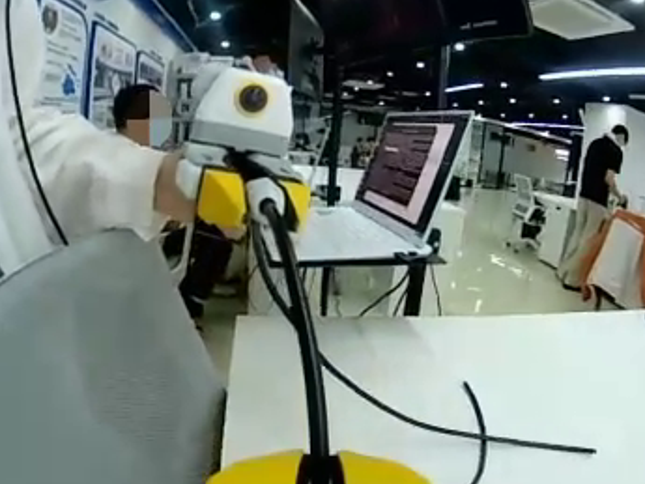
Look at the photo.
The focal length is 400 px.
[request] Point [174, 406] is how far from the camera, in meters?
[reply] approx. 0.357 m
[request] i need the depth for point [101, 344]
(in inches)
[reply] approx. 11.3 in
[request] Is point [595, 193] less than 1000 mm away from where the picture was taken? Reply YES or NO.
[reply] NO
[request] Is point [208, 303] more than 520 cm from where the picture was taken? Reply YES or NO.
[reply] NO
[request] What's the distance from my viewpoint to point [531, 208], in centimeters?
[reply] approx. 391.7 cm
